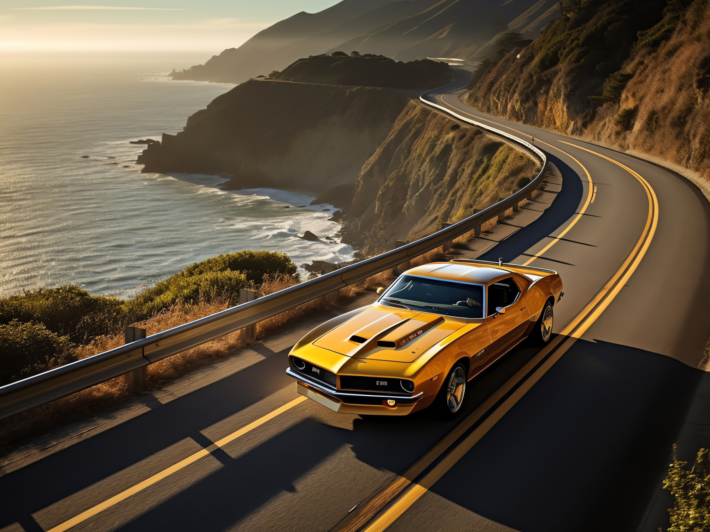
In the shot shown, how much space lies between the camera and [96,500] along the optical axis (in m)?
5.12

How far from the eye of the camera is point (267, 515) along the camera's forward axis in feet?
16.2

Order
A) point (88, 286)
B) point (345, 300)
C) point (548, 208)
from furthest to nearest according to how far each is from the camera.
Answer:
1. point (88, 286)
2. point (548, 208)
3. point (345, 300)

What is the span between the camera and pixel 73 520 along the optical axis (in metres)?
4.85

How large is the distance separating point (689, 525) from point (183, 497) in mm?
4328

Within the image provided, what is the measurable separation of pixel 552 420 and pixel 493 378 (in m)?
1.22

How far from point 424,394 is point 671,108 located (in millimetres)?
31100

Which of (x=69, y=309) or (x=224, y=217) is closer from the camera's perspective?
(x=69, y=309)

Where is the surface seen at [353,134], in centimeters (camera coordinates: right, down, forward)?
(-20, -1762, 7565)

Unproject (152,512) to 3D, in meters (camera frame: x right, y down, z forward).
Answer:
(-1.77, 2.16, 4.96)

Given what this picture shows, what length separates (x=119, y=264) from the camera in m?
47.2

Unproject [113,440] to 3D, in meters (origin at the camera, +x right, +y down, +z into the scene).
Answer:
(-2.59, 1.88, 6.12)

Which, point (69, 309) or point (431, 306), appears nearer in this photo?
point (431, 306)

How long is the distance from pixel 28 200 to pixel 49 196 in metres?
3.11

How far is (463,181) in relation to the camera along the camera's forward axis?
122 ft

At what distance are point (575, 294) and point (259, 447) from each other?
7.46m

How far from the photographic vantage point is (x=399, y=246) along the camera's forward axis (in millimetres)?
13394

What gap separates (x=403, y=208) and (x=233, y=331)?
1587 inches

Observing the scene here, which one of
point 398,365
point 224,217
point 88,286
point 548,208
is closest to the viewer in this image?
point 398,365

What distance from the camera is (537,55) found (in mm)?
52572

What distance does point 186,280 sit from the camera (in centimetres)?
1441

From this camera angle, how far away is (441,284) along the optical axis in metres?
7.74
